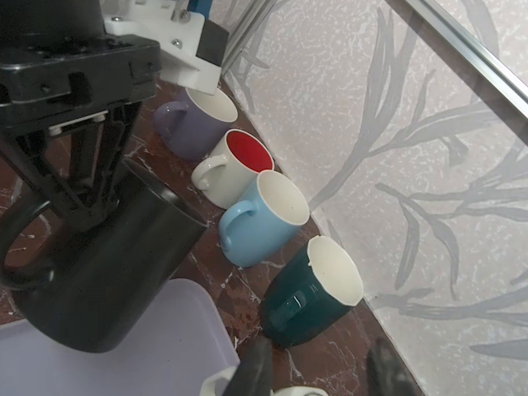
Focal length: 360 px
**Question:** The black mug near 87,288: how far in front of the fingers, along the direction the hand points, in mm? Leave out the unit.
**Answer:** 98

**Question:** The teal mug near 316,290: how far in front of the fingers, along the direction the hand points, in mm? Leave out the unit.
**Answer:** 211

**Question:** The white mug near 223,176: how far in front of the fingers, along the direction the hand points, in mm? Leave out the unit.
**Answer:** 365

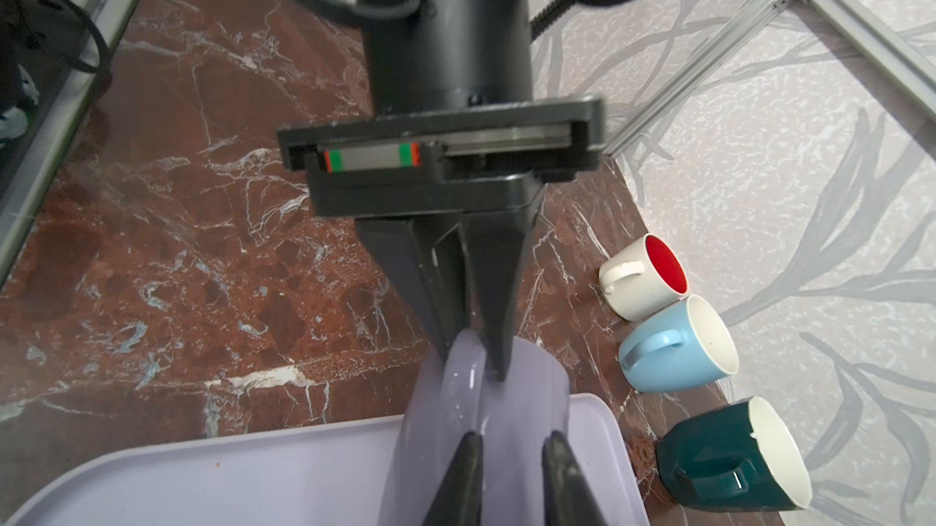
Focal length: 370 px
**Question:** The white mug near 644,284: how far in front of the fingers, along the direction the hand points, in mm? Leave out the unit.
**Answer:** 307

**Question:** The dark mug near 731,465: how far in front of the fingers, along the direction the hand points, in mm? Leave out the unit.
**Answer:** 139

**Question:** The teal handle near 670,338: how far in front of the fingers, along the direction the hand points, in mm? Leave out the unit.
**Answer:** 211

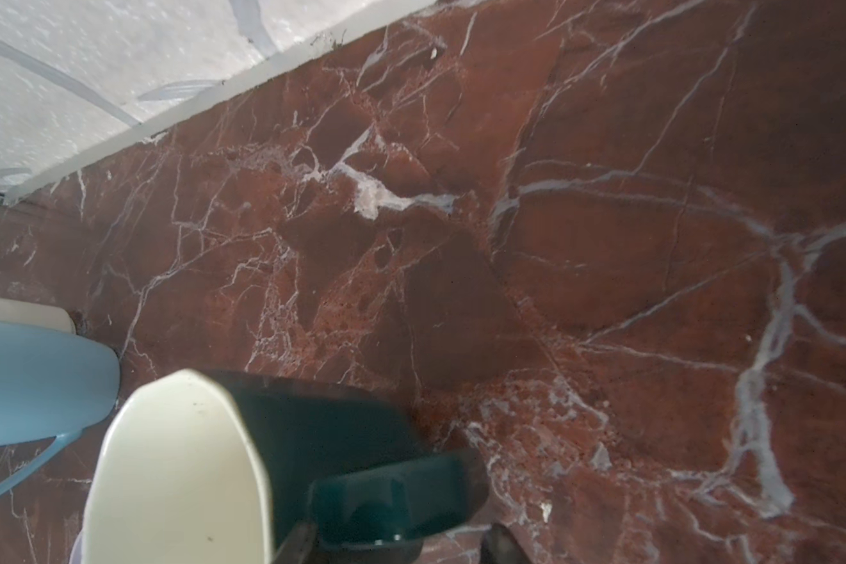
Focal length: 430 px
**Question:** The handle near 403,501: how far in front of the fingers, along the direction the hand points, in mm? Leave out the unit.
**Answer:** 5

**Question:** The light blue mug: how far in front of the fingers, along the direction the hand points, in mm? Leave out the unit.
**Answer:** 168

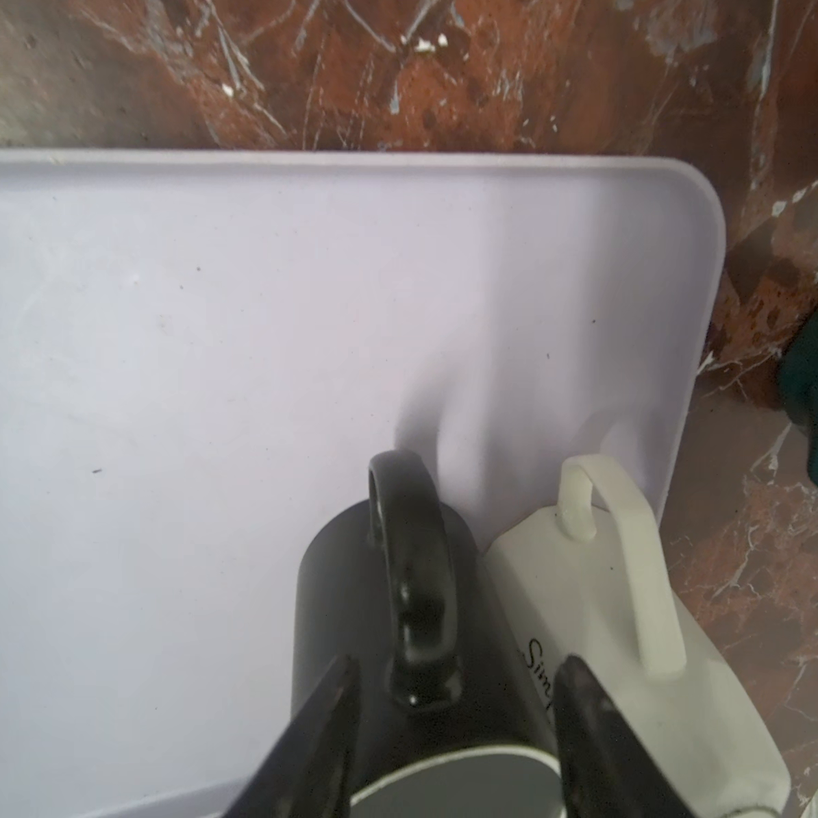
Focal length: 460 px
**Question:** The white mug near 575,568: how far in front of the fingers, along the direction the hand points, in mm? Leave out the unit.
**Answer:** 75

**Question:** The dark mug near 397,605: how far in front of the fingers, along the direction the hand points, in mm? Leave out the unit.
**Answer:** 21

